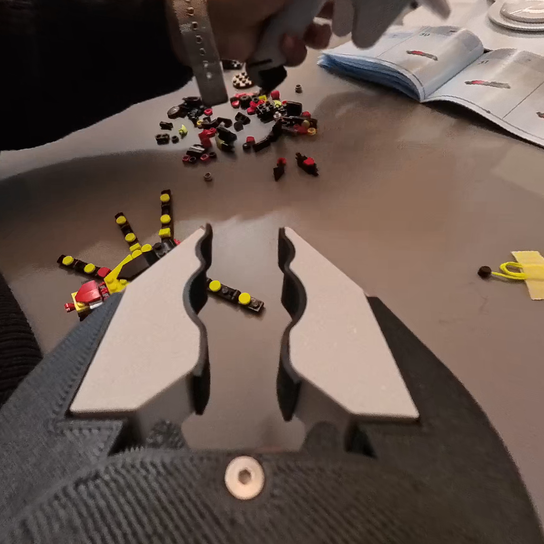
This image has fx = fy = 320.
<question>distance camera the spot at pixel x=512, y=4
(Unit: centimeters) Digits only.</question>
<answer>35.9</answer>
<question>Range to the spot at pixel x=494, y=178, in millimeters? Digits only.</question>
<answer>254</answer>
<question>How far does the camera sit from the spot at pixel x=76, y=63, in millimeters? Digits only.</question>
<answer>227</answer>
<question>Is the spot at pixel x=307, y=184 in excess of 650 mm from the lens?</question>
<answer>no</answer>
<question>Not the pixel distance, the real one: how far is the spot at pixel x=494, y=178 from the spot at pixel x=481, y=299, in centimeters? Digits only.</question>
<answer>10.8</answer>
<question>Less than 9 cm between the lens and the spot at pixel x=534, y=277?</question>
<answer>no</answer>
